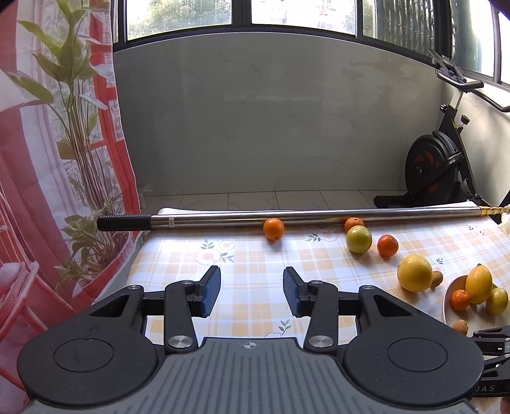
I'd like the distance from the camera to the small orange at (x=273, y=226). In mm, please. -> 396 mm
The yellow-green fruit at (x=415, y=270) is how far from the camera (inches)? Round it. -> 11 in
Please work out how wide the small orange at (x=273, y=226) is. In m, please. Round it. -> 0.04 m
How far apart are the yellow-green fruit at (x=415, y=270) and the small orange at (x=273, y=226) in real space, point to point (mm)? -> 239 mm
